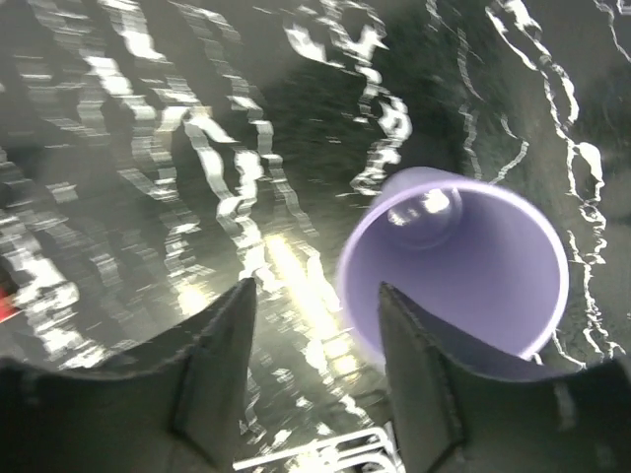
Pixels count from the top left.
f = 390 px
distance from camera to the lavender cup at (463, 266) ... 23.0 centimetres
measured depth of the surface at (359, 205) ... 27.8 centimetres
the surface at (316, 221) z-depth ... 28.6 centimetres
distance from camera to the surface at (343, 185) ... 27.5 centimetres
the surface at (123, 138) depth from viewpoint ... 28.9 centimetres
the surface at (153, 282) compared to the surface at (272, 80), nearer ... the surface at (272, 80)
